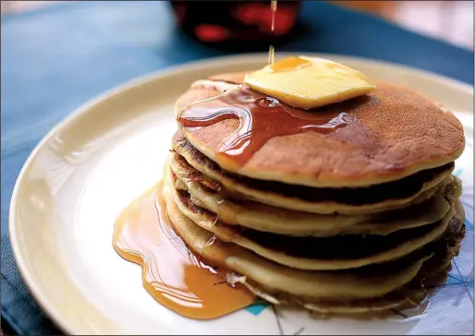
What distance is the butter pat from the camera at? Roughly 35.5 centimeters.
Which of the pancake stack and the spot at x=168, y=228 is at the greater distance from the camera? The spot at x=168, y=228 sits farther back.
Please report the distance between the lens and the syrup puddle. 34.7 centimeters.
How far are the pancake stack at x=323, y=203 and the butter pat at x=309, y=82 from each other? Just about 6.2 centimeters.
